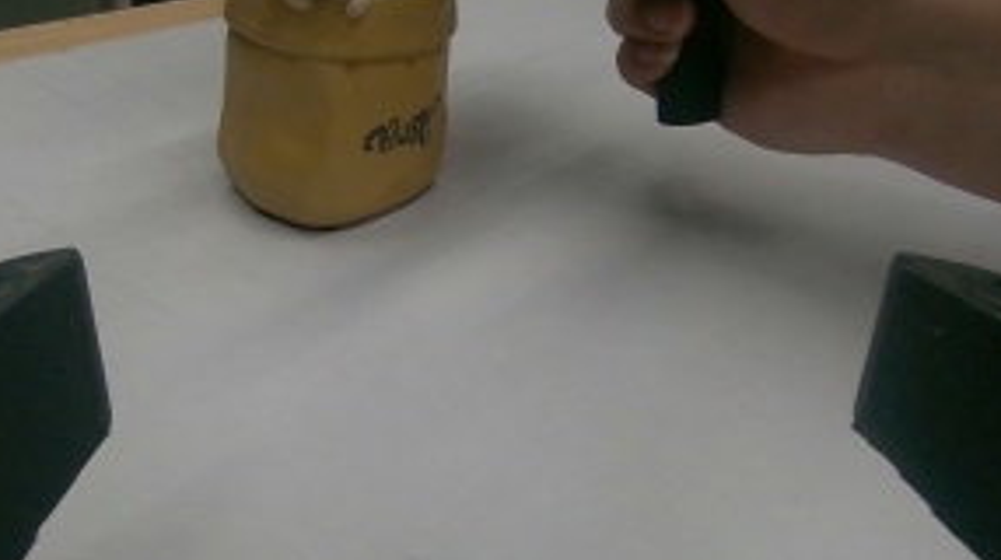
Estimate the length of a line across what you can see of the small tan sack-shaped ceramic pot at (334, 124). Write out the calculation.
Actual size ≈ 7.3 cm
Opposite edges: (327, 227), (340, 0)
Size in the image = sqrt((340 - 327)^2 + (227 - 0)^2) = 227 px
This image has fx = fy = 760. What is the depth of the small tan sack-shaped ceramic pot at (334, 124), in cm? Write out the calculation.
Depth = focal length * actual size / size in the image = 760 * 7.3 / 227 = 24.4 cm
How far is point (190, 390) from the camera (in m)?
0.200
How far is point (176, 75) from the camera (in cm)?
36.5
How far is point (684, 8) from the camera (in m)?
0.248
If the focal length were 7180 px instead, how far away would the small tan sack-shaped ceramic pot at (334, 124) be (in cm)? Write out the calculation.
Depth = focal length * actual size / size in the image = 7180 * 7.3 / 227 = 230.9 cm
